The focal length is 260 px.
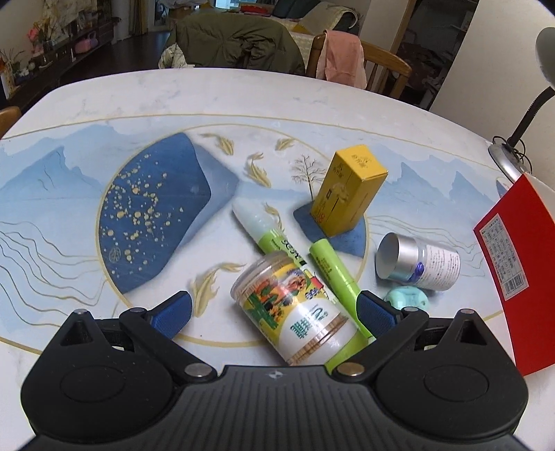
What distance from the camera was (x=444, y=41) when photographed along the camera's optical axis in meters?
2.450

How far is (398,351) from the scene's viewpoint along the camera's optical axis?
0.220ft

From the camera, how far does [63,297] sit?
145mm

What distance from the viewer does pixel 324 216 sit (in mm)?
218

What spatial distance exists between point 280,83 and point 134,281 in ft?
1.297

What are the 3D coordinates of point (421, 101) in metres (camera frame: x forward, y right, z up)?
(2.706, 1.933, 1.713)

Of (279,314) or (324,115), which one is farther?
(324,115)

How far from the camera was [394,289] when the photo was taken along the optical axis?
0.600 ft

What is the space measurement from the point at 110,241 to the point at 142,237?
0.094 ft

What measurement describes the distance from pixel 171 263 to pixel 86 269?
74 millimetres

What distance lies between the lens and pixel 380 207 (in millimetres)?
259

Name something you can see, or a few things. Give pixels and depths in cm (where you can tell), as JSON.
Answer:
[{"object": "capped glue pen", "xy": [263, 229], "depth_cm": 19.9}, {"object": "silver-capped bottle", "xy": [419, 264], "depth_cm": 17.7}, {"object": "green marker", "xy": [336, 274], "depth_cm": 18.5}, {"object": "red box", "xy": [510, 264]}, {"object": "clear toothpick jar", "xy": [295, 312]}, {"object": "painted table", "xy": [103, 115], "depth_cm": 28.4}]

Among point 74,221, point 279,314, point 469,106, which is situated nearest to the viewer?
point 279,314

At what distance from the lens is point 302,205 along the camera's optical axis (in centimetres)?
24.0

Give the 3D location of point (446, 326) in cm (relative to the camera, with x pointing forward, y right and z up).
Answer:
(7.8, 6.5, -3.6)

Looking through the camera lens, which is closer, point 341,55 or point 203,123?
point 203,123

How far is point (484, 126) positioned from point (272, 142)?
3.189 ft

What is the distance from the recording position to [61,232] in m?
0.175
